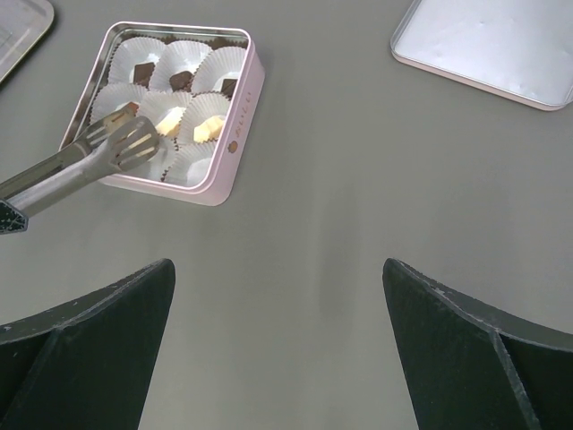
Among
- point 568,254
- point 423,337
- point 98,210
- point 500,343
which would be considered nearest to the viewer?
point 500,343

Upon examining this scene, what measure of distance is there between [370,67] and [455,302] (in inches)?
13.58

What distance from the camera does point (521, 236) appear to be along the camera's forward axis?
30.8cm

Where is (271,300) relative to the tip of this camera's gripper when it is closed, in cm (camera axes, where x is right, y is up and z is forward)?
(-1.1, -6.0, 19.1)

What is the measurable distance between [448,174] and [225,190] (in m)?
0.221

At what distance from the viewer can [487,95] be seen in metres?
0.347

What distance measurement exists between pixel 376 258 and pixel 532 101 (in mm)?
212

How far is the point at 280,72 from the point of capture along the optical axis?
40.3cm

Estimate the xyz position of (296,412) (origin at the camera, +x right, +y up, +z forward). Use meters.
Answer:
(0.009, -0.173, 0.310)

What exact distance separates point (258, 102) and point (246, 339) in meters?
0.256

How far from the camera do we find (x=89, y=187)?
1.372 feet

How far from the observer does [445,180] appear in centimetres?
33.4

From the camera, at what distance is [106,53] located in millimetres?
403

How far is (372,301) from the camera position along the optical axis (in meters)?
0.321

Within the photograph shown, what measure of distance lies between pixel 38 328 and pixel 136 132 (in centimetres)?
31.2

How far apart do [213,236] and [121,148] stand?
12.5 centimetres

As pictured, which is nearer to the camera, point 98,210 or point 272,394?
point 272,394

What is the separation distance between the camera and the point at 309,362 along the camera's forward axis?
1.046ft

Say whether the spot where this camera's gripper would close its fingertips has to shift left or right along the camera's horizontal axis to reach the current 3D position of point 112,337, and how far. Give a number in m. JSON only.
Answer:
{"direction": "left", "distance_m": 0.044}

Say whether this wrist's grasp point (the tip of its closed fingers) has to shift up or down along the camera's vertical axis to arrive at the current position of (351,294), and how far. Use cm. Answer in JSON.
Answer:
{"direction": "down", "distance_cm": 5.1}

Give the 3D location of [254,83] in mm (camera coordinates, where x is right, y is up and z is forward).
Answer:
(-35, 146, 382)

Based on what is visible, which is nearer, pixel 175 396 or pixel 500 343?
pixel 500 343

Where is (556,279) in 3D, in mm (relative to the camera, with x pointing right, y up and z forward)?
(229, -52, 294)

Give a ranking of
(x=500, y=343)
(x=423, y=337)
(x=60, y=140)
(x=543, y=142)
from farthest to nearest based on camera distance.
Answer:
(x=60, y=140)
(x=543, y=142)
(x=423, y=337)
(x=500, y=343)

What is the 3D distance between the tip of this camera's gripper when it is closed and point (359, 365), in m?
0.206

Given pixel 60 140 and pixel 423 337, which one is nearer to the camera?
pixel 423 337

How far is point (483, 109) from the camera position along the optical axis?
34.4 centimetres
